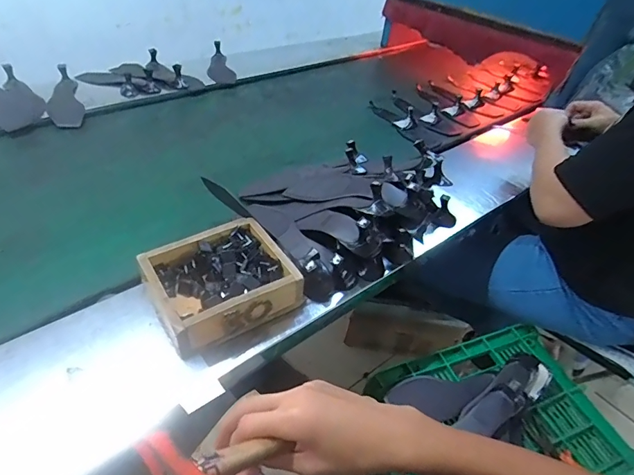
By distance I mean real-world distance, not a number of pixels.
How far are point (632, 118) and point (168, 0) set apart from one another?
6.244 ft

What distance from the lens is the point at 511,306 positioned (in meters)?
0.871

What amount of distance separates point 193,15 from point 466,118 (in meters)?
1.446

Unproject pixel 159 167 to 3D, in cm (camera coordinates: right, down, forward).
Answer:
(-33.3, -14.7, 86.9)

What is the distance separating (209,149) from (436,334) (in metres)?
0.900

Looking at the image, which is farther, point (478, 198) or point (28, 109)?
point (28, 109)

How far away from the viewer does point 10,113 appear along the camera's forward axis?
3.017ft

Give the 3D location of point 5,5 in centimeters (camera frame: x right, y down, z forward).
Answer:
(-118.7, -88.4, 154.9)

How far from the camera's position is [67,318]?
21.71 inches

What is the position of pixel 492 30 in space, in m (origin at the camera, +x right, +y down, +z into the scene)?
(0.511, -0.605, 1.240)

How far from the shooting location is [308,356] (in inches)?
55.82

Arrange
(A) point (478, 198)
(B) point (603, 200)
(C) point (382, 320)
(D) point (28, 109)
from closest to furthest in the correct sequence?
(B) point (603, 200) → (A) point (478, 198) → (D) point (28, 109) → (C) point (382, 320)

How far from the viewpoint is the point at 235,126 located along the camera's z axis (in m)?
1.013

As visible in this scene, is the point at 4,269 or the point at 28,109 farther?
the point at 28,109

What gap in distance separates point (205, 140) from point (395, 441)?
80.5 centimetres

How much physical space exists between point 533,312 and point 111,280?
0.786m

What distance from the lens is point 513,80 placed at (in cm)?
138.1

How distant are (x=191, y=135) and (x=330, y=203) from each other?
0.464 metres

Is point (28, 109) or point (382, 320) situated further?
point (382, 320)

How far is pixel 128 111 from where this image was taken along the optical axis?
1.013 m

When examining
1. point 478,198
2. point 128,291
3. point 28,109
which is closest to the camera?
point 128,291

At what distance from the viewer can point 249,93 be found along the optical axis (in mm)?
1165

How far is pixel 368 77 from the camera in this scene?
1280 millimetres
